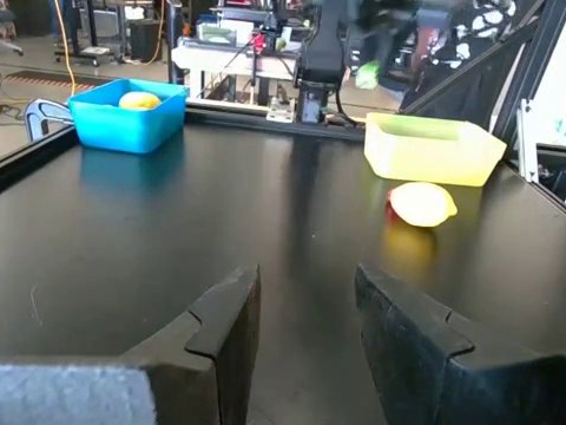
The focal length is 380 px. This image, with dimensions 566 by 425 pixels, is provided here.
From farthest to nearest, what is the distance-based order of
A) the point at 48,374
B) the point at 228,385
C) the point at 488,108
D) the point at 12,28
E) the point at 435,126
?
1. the point at 12,28
2. the point at 488,108
3. the point at 435,126
4. the point at 228,385
5. the point at 48,374

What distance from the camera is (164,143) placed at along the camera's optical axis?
1.915ft

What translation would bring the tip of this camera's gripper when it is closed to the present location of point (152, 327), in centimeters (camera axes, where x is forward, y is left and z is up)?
(15.7, 10.0, -6.1)

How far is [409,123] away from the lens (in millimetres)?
638

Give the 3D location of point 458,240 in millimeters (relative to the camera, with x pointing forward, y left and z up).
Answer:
(421, -192, -30)

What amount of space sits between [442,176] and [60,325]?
1.630ft

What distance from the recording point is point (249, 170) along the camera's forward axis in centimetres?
52.6

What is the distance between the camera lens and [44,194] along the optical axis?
1.357ft

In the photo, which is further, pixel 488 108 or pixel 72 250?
pixel 488 108

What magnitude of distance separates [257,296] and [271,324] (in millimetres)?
202

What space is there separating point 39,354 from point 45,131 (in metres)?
0.471

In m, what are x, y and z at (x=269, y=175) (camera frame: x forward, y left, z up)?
(0.521, 0.019, 0.050)

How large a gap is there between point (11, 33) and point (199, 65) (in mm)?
3831

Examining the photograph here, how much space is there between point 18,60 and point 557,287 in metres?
4.948

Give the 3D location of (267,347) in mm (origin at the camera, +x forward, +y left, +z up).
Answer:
(262, 11, -93)

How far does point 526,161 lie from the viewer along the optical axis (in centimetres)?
63.0

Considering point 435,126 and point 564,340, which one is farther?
point 435,126

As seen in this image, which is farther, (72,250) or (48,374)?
(72,250)

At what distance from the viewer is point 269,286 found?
319 mm

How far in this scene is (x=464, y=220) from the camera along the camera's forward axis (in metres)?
0.463

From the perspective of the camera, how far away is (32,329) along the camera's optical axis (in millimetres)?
253

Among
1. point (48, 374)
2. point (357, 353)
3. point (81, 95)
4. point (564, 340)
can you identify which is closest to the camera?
point (48, 374)

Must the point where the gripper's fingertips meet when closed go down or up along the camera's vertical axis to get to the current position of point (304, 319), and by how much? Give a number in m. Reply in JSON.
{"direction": "down", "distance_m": 0.061}

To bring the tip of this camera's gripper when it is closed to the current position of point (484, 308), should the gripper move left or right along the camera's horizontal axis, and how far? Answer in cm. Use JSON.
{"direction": "right", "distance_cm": 16.1}

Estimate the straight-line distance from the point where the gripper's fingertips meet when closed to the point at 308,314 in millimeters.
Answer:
195

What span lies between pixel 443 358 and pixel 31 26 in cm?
557.5

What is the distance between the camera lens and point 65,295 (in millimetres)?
284
